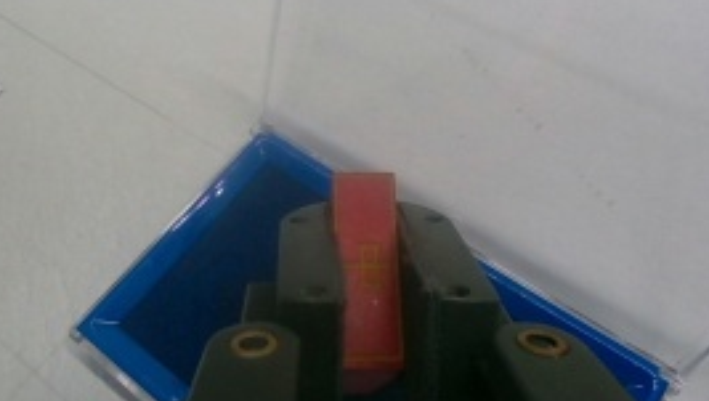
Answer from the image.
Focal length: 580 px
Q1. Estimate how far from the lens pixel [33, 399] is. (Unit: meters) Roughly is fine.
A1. roughly 0.16 meters

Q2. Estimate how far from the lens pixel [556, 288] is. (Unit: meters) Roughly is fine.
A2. roughly 0.18 meters

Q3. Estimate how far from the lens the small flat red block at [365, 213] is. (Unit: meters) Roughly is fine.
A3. roughly 0.10 meters

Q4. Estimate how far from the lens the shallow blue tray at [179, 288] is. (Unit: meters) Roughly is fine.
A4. roughly 0.16 meters

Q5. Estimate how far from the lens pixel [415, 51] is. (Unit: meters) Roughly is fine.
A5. roughly 0.22 meters

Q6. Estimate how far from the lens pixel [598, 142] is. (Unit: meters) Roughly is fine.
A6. roughly 0.20 meters

